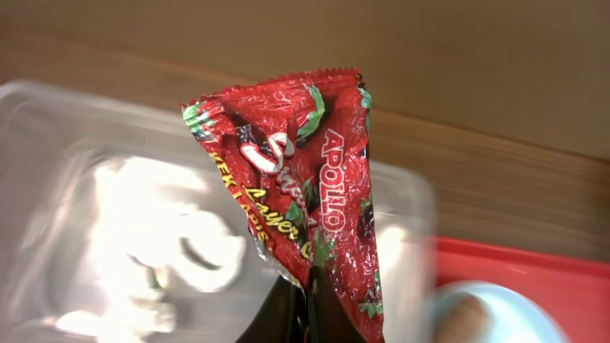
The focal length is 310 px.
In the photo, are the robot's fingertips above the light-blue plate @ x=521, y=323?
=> yes
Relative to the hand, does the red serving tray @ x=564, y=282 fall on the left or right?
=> right
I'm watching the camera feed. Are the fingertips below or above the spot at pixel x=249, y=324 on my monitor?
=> above
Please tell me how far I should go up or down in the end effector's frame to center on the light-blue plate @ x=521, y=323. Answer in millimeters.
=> down 198
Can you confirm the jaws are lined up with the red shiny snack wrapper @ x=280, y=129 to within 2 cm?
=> no
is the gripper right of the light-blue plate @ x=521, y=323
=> no
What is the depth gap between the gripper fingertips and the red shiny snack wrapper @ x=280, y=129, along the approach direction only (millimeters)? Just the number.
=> 18
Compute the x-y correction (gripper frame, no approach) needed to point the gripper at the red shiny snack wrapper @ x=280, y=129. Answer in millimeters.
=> left 7 / up 43
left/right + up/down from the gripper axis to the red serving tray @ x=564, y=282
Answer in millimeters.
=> right 281 / down 181
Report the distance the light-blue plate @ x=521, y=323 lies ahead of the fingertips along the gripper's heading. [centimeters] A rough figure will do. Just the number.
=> 14
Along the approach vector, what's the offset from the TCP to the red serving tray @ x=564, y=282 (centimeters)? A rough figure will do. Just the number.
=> 18
